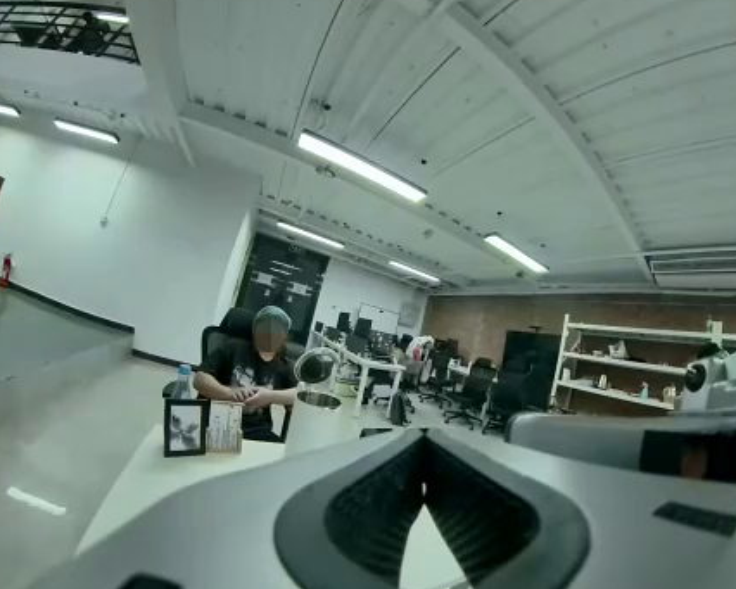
> which is nearer, pixel (x=500, y=99) or pixel (x=296, y=349)
pixel (x=500, y=99)
> Give me the depth of pixel (x=505, y=180). I need it in metres.
about 2.23 m
> Between pixel (x=393, y=246) and pixel (x=493, y=156), which is at greater depth?
pixel (x=393, y=246)
> Depth of pixel (x=192, y=289) from the viewer? I need it in metres.
about 3.36 m
> How far from the camera would you say pixel (x=548, y=242) is? I need it in metres.
about 3.01 m
> Length of the straight line joining pixel (x=393, y=246) and pixel (x=500, y=99)? I need it in metres.
about 3.77 m
